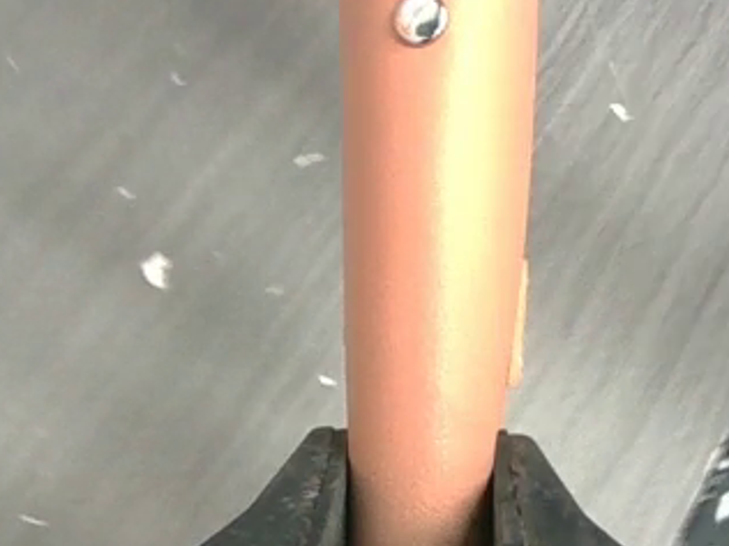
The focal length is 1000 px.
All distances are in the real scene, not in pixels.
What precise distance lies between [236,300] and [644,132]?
0.561 feet

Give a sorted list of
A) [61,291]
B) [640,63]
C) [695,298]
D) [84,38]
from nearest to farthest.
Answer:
[61,291]
[84,38]
[695,298]
[640,63]

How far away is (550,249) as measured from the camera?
0.350 meters

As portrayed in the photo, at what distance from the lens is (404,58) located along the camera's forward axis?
0.394 ft

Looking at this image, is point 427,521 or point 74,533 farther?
point 74,533

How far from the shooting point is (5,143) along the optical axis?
0.316 m

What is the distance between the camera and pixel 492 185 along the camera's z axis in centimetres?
12.2

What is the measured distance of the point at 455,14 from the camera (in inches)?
4.70

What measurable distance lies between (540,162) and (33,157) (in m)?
0.172

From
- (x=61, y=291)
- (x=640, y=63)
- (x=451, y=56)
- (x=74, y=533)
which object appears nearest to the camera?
(x=451, y=56)

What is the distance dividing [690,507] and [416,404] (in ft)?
0.795

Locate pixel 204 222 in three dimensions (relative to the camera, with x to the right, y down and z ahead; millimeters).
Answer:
(-50, -16, 322)

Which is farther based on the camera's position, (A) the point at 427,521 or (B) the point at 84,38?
(B) the point at 84,38

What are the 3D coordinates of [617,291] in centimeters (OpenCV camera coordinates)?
(9.1, 0.7, 35.1)

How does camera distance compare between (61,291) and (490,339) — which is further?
(61,291)

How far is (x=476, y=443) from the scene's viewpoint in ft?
0.399

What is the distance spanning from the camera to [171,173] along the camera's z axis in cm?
32.5

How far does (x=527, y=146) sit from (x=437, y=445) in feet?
0.130

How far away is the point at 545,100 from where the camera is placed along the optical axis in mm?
371

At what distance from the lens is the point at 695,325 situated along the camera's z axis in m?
0.354

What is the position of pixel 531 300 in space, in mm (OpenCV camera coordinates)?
(58, 10, 341)

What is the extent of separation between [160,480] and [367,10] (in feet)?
0.659

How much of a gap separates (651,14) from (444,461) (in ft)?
1.059
